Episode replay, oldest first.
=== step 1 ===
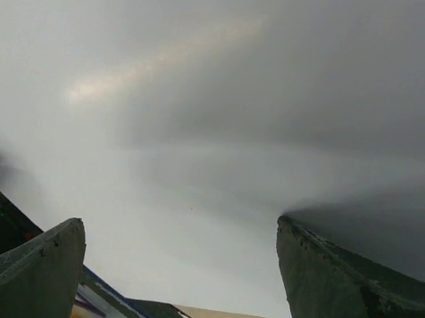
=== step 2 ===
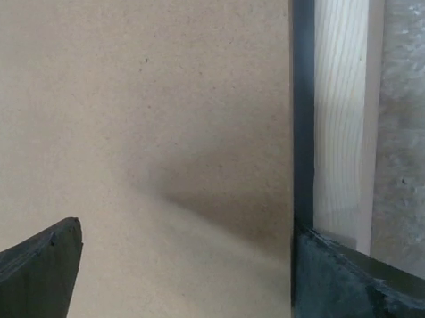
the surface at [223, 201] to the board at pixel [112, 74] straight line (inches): 3.2
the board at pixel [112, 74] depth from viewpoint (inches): 7.3
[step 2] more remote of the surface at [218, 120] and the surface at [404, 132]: surface at [218, 120]
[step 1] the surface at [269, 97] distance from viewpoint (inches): 4.6
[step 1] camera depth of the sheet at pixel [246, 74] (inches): 4.6
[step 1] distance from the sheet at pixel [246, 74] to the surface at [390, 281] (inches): 2.6
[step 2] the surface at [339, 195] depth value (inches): 5.4
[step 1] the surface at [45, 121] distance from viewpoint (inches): 8.5
